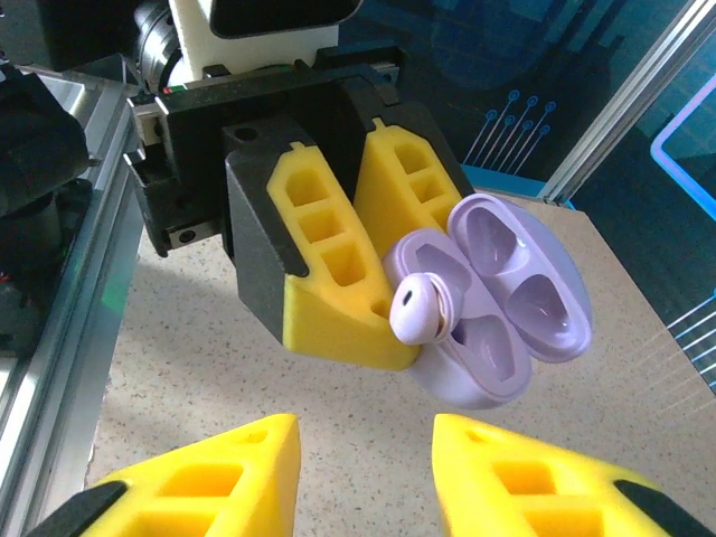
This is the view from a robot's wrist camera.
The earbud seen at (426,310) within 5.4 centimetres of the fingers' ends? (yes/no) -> yes
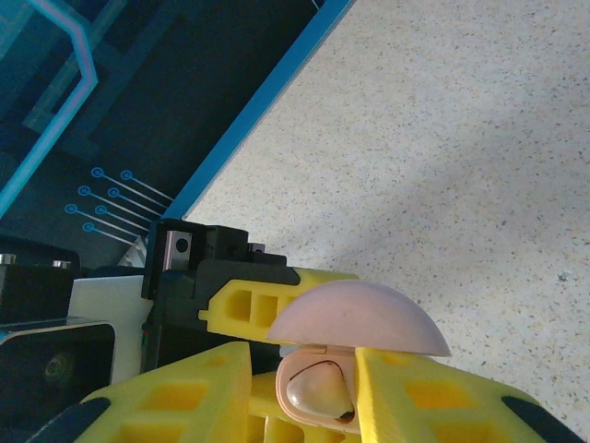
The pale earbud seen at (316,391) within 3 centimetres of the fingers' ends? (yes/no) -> yes
